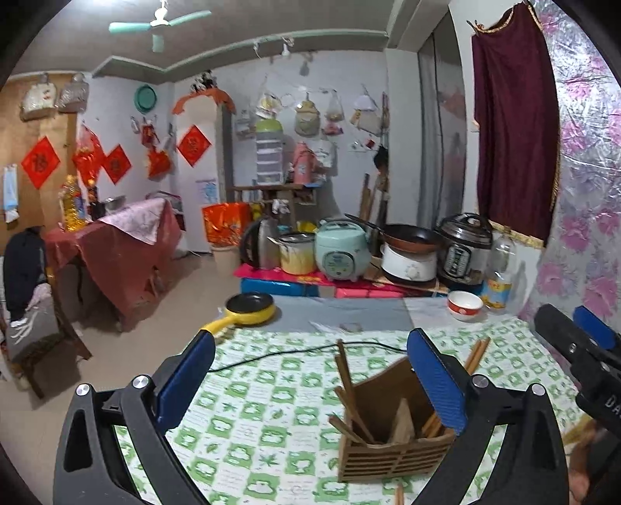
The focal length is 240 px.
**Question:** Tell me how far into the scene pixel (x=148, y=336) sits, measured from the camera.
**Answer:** Around 121 cm.

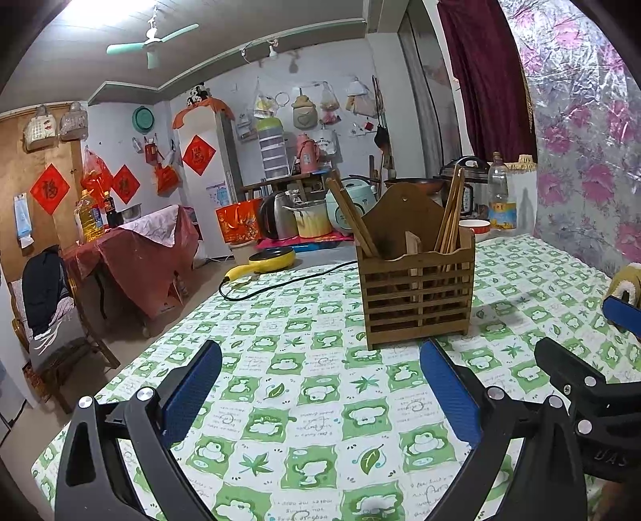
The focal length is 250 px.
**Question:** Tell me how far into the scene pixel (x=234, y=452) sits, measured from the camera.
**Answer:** Around 17 cm.

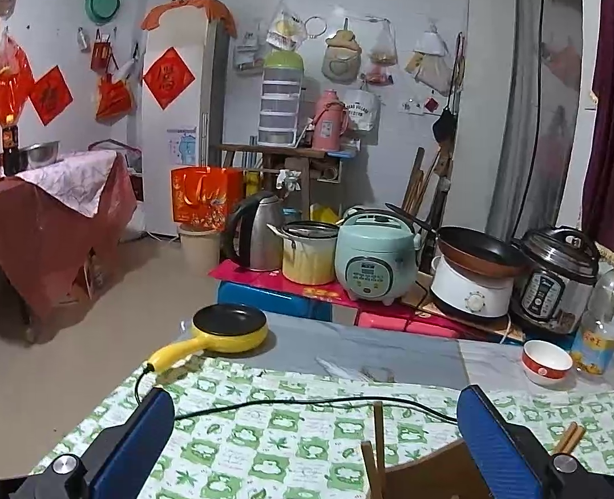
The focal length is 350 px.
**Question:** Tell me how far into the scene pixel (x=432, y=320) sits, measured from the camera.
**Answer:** Around 83 cm.

